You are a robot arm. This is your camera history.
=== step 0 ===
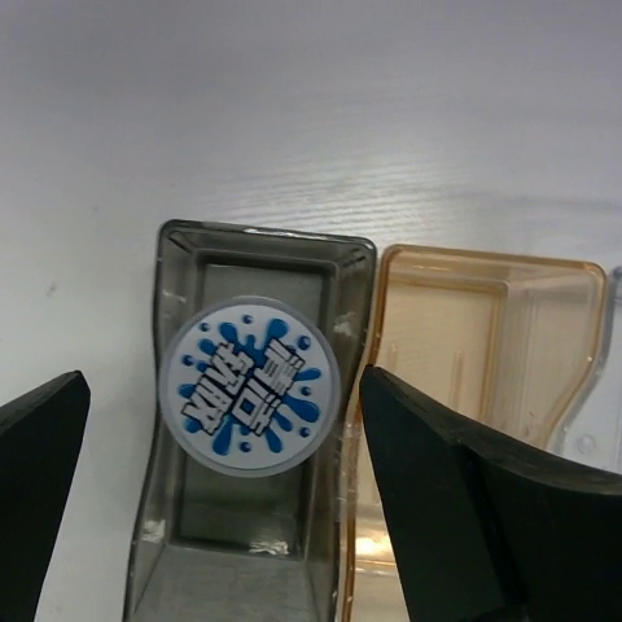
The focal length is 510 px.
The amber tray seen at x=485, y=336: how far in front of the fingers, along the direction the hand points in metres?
about 0.069 metres
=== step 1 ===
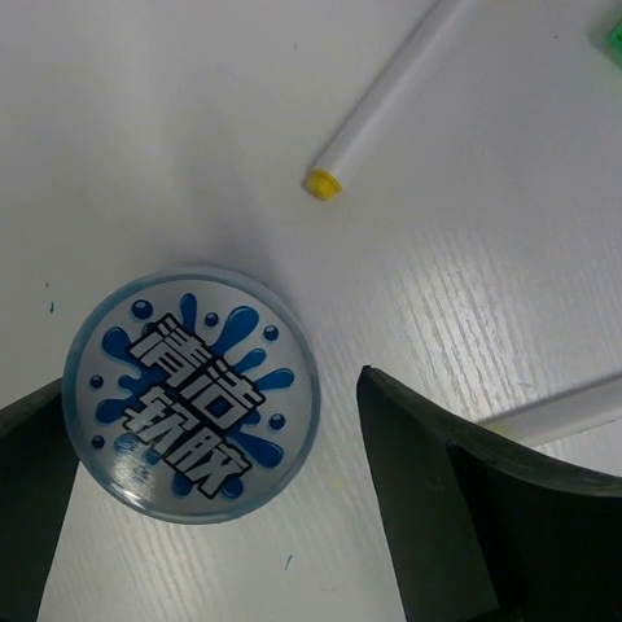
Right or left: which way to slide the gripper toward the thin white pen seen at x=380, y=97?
right
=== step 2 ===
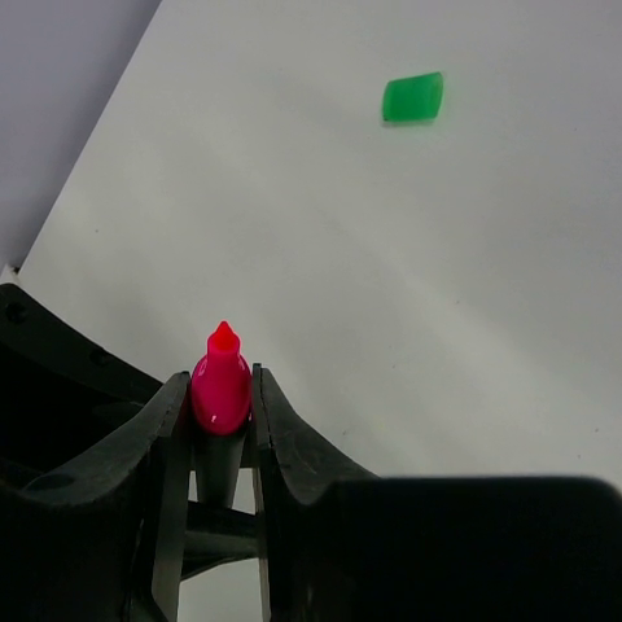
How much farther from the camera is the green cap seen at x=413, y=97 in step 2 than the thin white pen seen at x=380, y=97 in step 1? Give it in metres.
0.107 metres
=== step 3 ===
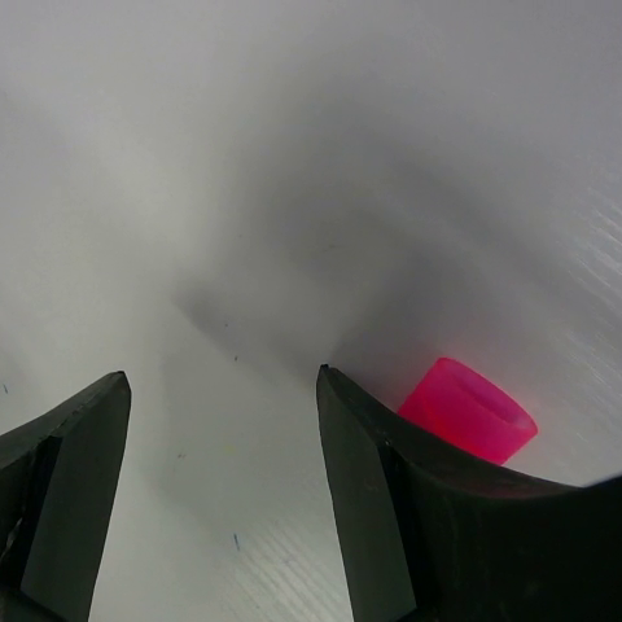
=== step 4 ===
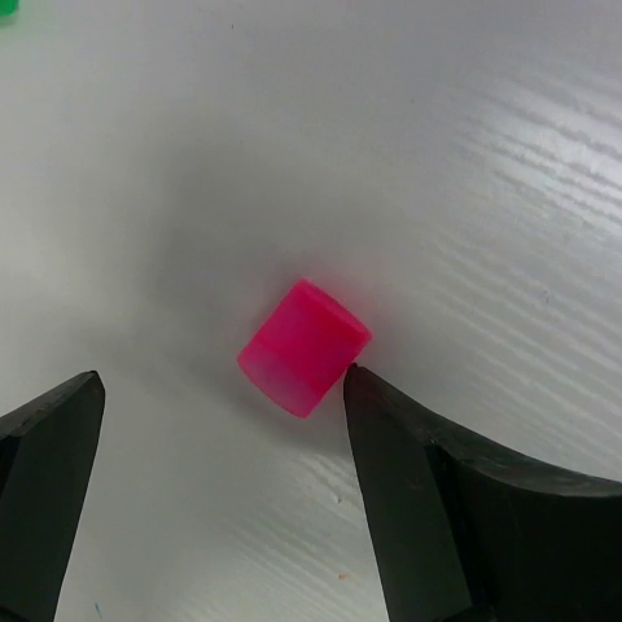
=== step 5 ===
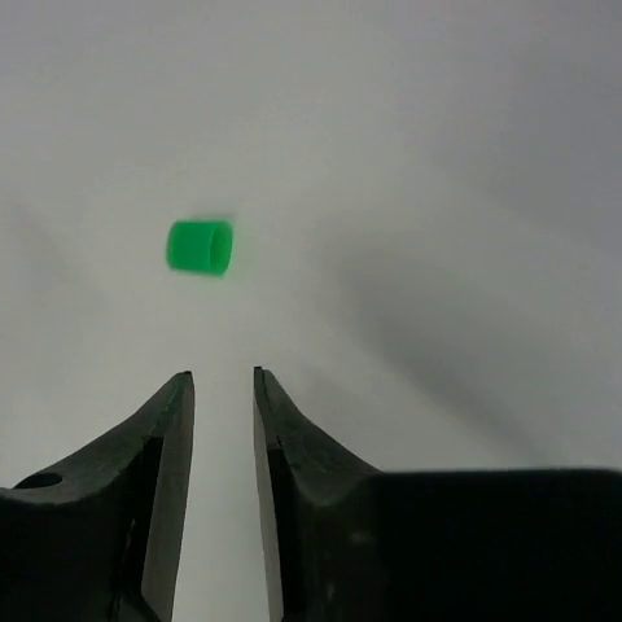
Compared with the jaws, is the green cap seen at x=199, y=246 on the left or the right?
left
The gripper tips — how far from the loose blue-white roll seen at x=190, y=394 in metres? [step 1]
about 0.031 metres
